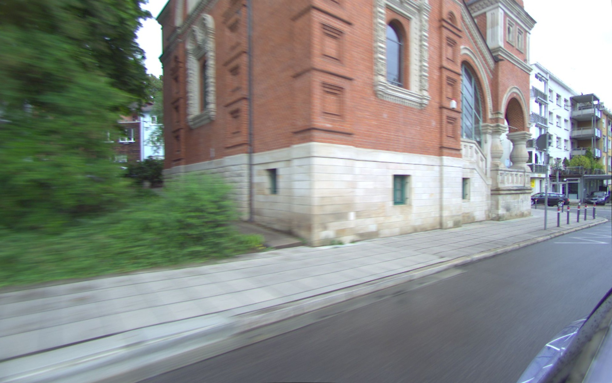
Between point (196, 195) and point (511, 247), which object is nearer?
point (196, 195)

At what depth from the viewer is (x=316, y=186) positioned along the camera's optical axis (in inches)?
311

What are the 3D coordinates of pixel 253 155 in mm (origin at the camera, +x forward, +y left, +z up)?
(10309, 1563, 1007)

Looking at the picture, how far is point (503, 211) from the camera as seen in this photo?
15114 mm

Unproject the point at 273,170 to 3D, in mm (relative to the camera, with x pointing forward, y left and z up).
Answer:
(9938, 883, 527)

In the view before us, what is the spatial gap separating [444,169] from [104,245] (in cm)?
1088

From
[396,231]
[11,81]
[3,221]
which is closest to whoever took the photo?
[3,221]

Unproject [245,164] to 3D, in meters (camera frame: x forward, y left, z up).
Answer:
(10.40, 1.85, 0.75)

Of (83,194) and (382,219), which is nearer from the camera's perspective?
(83,194)

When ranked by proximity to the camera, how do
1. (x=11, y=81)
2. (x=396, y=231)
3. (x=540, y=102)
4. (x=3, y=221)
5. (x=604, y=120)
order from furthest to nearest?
(x=604, y=120)
(x=540, y=102)
(x=396, y=231)
(x=11, y=81)
(x=3, y=221)

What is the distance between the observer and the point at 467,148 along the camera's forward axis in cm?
1391

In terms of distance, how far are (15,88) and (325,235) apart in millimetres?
6995

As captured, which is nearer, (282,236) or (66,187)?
(66,187)

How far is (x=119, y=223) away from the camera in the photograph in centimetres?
576

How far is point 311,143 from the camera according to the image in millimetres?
7827

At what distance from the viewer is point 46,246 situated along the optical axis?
5.02 metres

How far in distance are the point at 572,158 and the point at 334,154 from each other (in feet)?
168

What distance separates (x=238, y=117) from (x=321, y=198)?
15.5ft

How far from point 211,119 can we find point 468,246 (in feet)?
33.2

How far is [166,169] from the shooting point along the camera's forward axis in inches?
723

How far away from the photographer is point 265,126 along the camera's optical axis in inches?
389

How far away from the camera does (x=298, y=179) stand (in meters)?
8.30

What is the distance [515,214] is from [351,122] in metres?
12.4
